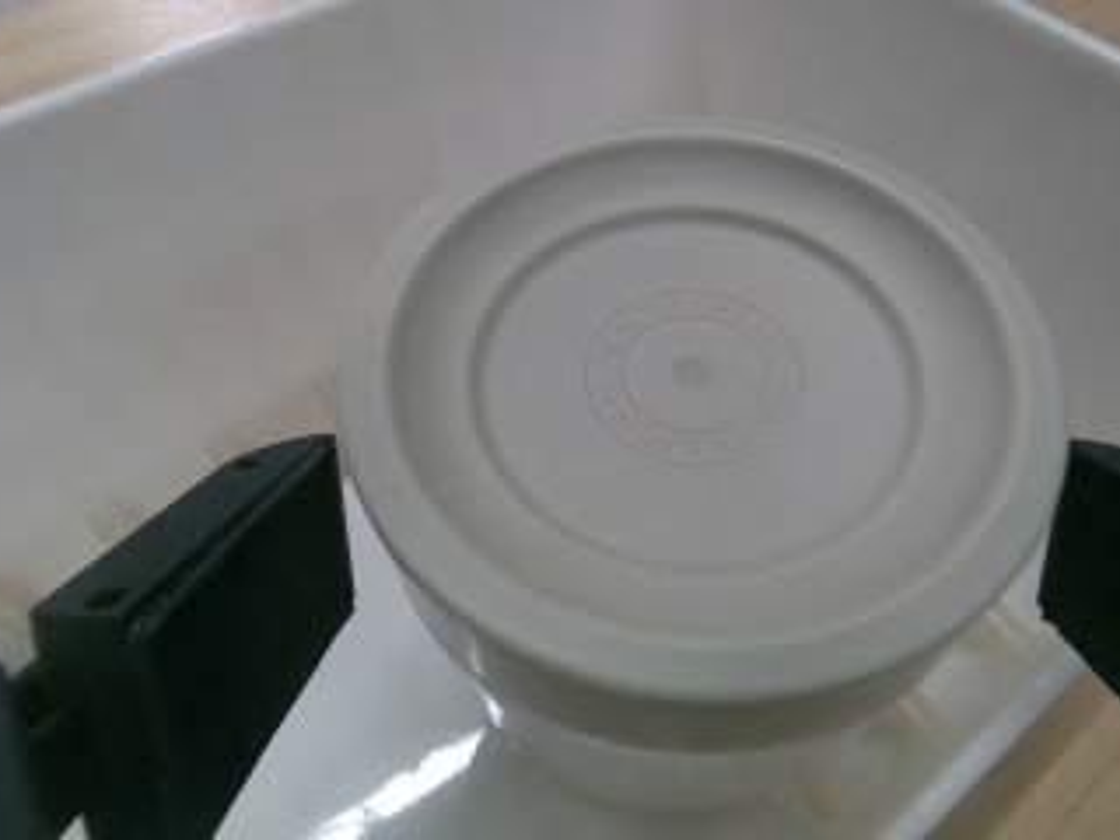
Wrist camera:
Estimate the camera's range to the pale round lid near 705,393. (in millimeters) Looks like 84 mm.
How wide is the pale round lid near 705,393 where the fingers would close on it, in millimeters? Roughly 75 mm.
